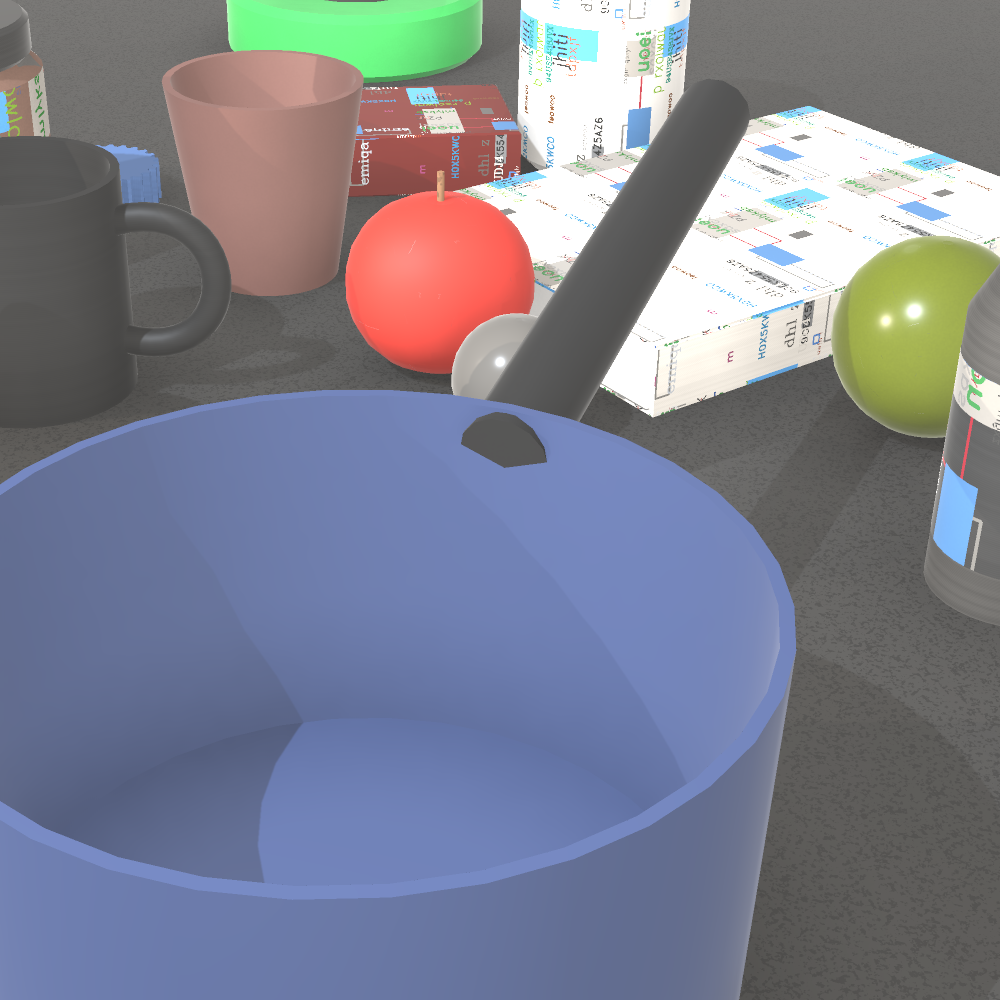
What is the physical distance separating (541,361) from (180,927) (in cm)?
18.7

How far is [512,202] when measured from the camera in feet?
2.332

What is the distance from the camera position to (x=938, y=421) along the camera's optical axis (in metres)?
0.578

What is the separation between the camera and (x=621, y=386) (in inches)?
24.60

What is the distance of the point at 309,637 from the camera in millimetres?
443

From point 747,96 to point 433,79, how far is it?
0.535 feet

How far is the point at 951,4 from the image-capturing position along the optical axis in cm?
108.8

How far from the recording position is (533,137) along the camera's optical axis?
80.7 centimetres

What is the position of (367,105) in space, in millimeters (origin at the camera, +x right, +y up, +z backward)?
(-60, 178, -809)

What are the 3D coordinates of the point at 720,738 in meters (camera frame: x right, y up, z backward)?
(0.048, -0.052, -0.387)

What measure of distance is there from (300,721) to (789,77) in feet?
1.992

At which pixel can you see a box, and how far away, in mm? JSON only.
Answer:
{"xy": [432, 139], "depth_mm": 777}

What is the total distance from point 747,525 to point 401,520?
97 millimetres

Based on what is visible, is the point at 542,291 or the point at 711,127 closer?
the point at 711,127

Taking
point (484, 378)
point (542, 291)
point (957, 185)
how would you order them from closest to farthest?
point (484, 378), point (542, 291), point (957, 185)

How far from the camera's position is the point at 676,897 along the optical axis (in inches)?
11.92

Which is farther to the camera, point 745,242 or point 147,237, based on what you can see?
point 147,237

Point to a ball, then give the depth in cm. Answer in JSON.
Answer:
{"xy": [908, 330], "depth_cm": 56.5}

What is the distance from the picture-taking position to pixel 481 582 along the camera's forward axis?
0.433m
